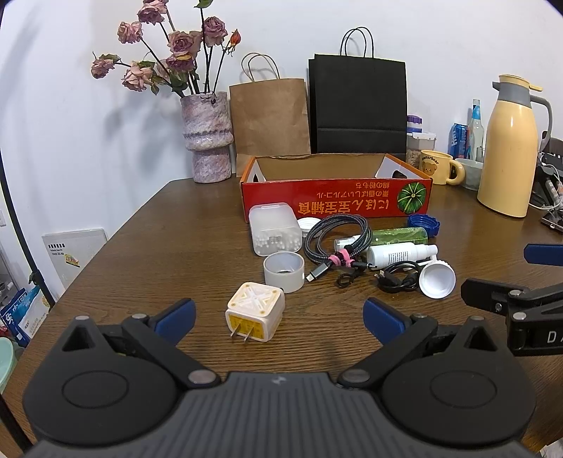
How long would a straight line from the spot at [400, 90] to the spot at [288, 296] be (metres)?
Approx. 0.632 meters.
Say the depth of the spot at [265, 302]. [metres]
Approx. 0.223 meters.
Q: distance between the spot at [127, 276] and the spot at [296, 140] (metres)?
Approx. 0.545 meters.
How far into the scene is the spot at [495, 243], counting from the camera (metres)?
Approx. 0.337 meters.
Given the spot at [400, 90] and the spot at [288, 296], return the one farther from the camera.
The spot at [400, 90].
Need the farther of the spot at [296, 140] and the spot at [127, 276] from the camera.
The spot at [296, 140].
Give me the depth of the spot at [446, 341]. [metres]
Approx. 0.076 meters.
